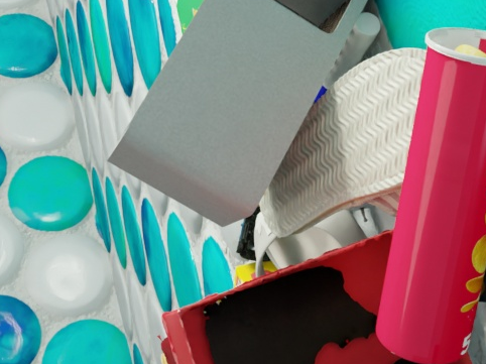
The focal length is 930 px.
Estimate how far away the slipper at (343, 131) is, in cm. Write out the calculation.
Opposite edges: (422, 50), (273, 234)
Real size across the line of sight: about 19.6 cm
Size in the image = sqrt((422 - 273)^2 + (234 - 50)^2) = 237 px
Distance from the camera = focal length * real size / size in the image = 930 * 19.6 / 237 = 76.9 cm
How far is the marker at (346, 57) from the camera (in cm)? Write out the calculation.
Opposite edges: (363, 11), (317, 100)
Real size across the line of sight: about 9.1 cm
Size in the image = sqrt((363 - 317)^2 + (100 - 11)^2) = 100 px
Distance from the camera = focal length * real size / size in the image = 930 * 9.1 / 100 = 84.6 cm
